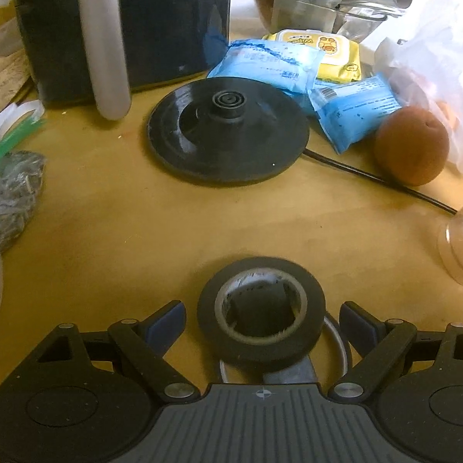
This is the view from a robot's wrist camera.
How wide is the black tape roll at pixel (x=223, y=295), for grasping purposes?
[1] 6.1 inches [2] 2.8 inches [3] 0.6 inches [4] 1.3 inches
2
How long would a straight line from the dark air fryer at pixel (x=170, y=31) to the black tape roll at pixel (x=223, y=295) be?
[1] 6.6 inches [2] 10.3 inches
2
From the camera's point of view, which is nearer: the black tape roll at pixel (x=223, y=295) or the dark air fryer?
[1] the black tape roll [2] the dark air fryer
1
